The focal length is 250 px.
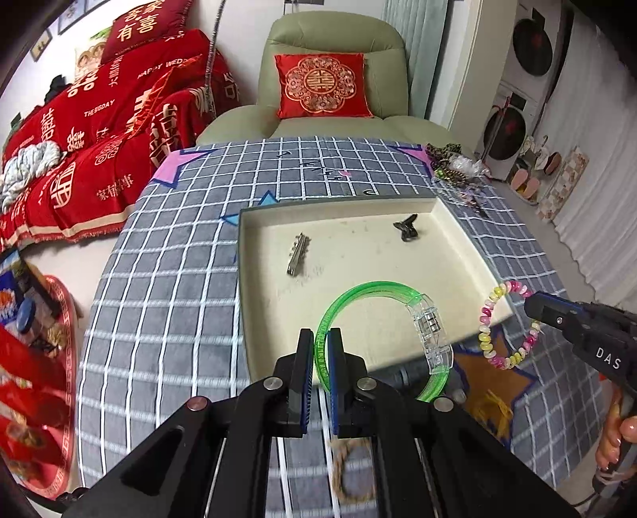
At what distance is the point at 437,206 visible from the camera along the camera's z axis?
34.0cm

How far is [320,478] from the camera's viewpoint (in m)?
0.15

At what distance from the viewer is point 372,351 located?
222 millimetres

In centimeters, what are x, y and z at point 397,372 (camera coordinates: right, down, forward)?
(7.1, 9.4, 21.0)

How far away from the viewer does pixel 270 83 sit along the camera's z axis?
907 mm

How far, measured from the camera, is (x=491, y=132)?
113.3 centimetres

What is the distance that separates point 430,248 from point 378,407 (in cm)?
28.6

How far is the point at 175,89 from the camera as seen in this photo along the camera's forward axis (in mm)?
658

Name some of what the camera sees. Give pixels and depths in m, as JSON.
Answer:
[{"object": "metal hair clip", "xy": [297, 255], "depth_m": 0.274}]

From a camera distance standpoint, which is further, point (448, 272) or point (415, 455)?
point (448, 272)

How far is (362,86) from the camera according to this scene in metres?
0.87

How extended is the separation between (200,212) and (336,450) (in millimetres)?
344

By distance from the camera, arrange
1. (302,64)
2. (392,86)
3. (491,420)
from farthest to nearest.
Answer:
(392,86) > (302,64) > (491,420)

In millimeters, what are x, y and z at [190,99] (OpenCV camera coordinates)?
(-484, -636, 641)

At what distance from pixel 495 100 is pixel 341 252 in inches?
62.15

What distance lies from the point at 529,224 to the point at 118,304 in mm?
2243

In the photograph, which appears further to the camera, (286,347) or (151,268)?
(151,268)

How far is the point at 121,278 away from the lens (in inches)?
9.67
